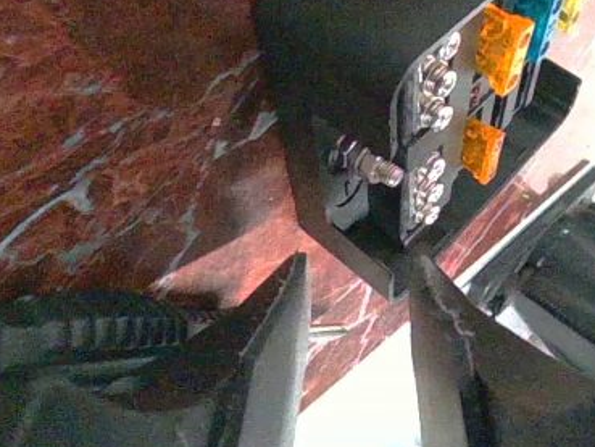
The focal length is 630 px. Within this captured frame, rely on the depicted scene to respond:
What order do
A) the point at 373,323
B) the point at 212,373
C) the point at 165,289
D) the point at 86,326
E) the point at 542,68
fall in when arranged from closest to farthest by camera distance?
the point at 212,373, the point at 86,326, the point at 165,289, the point at 542,68, the point at 373,323

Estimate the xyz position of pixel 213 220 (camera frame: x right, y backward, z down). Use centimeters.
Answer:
(-1.8, -14.1, -0.1)

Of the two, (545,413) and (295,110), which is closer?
(545,413)

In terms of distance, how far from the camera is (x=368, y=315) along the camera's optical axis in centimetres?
26.6

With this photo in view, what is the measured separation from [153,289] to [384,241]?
0.194 ft

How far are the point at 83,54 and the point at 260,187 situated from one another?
6.1 centimetres

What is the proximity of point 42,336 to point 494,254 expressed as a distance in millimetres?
341

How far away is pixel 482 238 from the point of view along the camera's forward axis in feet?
1.136

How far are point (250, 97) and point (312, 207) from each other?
38 millimetres

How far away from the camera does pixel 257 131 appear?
13.2 cm

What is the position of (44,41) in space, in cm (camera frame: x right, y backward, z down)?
(-3.3, -8.6, -2.4)

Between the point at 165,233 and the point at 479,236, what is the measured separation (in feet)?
0.801

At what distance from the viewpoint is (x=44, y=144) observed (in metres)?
0.096

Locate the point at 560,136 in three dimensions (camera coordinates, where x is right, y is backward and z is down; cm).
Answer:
(15.0, -34.6, -5.0)

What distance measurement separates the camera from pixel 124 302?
4.91 inches

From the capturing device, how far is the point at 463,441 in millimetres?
85

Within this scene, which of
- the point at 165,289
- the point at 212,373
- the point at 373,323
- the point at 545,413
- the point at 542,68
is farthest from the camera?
the point at 373,323

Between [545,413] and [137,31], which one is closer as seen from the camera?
[545,413]

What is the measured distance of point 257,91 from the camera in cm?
12.4

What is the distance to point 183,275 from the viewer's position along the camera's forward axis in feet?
0.474

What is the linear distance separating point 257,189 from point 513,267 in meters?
0.329

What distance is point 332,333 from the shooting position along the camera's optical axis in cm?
23.7

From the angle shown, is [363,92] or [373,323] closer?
[363,92]
